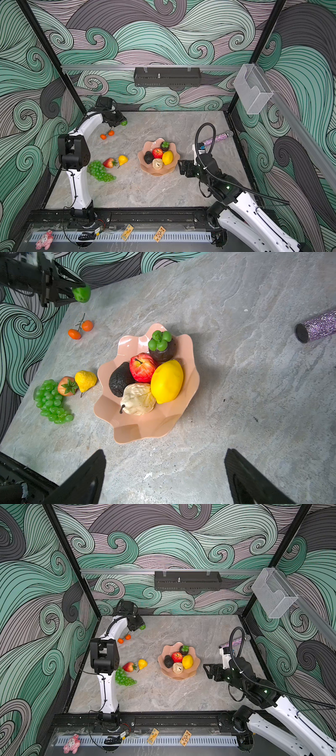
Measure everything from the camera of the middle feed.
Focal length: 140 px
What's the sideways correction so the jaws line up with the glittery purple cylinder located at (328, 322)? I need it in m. Right by 0.271m
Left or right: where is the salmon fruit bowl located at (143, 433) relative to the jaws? Left
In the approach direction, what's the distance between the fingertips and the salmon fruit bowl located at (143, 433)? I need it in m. 0.136m
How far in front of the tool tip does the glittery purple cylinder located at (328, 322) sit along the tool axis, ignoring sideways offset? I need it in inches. 7.1in
